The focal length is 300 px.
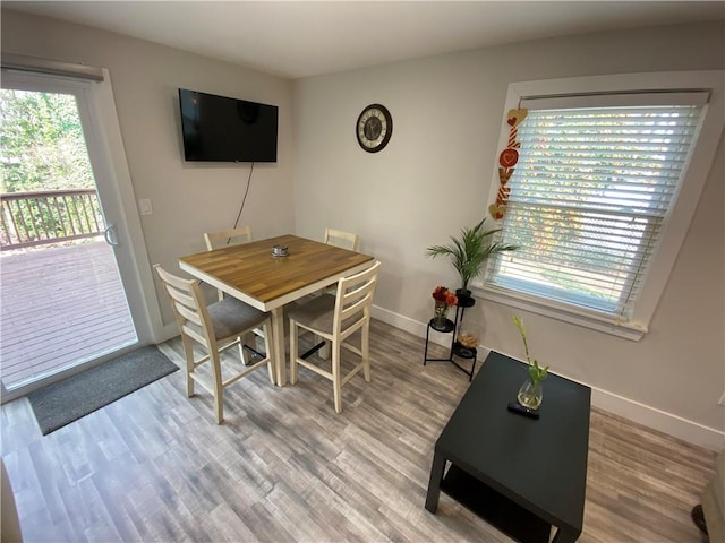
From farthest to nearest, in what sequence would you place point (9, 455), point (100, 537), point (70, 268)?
point (70, 268)
point (9, 455)
point (100, 537)

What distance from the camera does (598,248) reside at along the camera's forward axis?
1.88 metres

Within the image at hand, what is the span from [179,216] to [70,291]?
93 cm

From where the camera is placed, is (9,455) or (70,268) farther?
(70,268)

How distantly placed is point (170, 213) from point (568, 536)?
3056 mm

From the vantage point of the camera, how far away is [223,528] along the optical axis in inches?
52.3

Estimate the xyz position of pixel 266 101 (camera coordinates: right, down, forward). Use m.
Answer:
(-0.93, -1.66, 2.88)

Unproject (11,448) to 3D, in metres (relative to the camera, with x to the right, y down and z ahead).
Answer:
(-1.95, 0.99, 1.65)

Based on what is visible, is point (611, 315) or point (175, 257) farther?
point (175, 257)

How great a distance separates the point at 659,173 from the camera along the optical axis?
164 centimetres

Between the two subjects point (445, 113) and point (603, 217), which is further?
point (445, 113)

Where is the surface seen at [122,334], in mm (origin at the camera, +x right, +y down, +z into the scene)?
(-1976, 518, 2438)

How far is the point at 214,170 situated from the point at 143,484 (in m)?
2.31

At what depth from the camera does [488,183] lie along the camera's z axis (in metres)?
2.15

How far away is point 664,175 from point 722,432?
158 cm

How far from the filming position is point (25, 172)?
5.95ft

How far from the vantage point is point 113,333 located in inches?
94.8

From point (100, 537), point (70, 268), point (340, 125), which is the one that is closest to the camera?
point (100, 537)

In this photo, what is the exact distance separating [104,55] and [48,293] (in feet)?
5.50

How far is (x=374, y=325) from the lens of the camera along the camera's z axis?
9.95 ft

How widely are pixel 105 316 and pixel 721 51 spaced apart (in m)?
4.18

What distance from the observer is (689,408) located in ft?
6.01

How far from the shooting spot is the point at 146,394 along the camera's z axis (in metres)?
2.05
